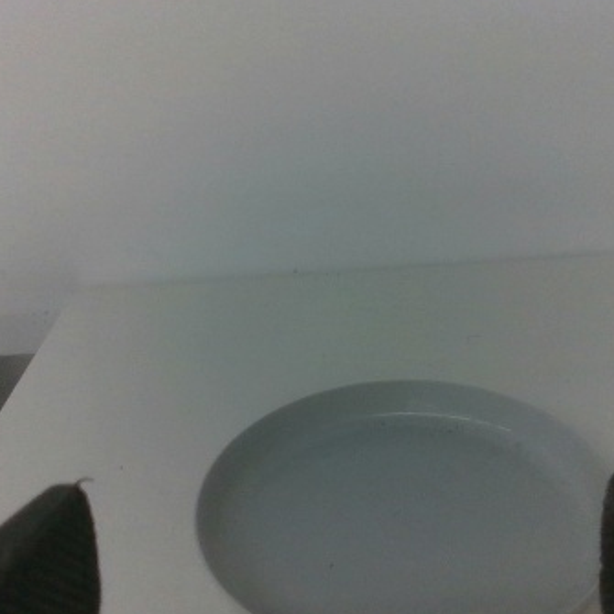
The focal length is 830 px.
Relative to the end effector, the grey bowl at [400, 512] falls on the right.
